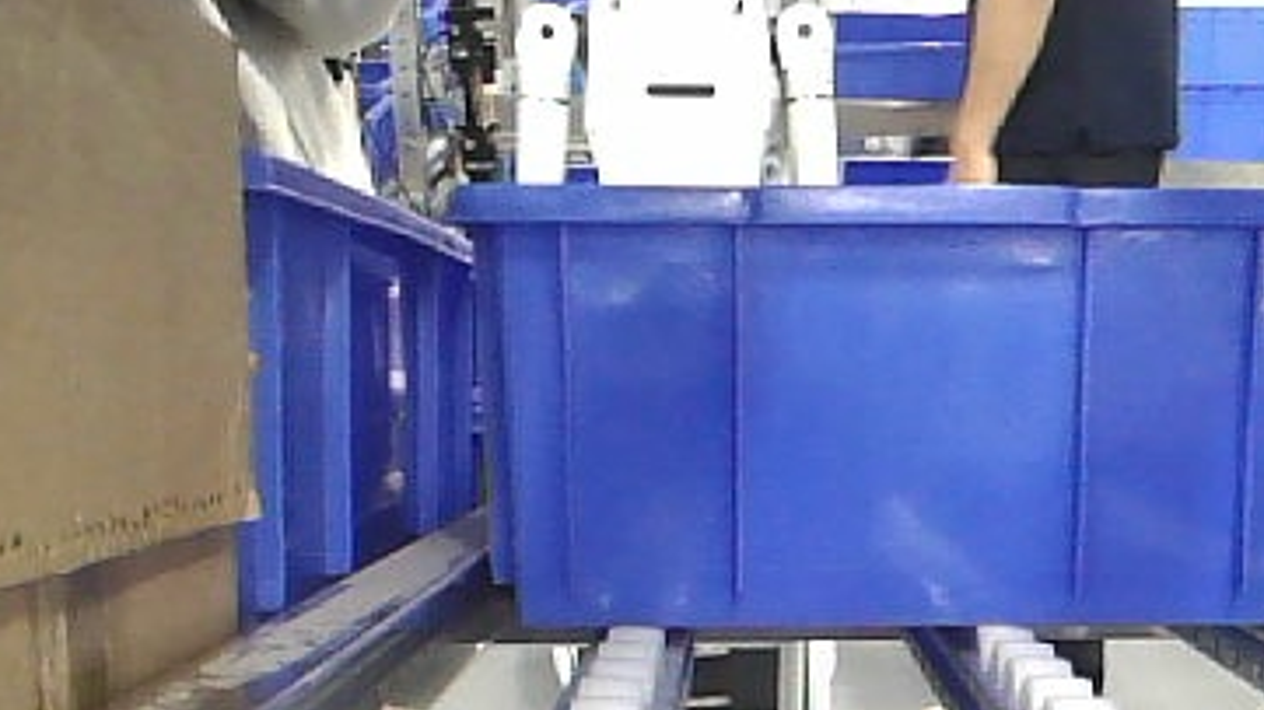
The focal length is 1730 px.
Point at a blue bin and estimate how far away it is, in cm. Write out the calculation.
Location: (901, 400)
Opposite edges: (902, 629), (905, 188)
Span in the image = √((905 − 902)² + (629 − 188)²) = 441 px
Actual span ≈ 17.5 cm
Distance from the camera = focal length × actual span / span in the image = 1730 × 17.5 / 441 = 68.7 cm
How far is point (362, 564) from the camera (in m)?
0.748
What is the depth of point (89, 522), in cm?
43.0
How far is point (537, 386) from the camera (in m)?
0.685
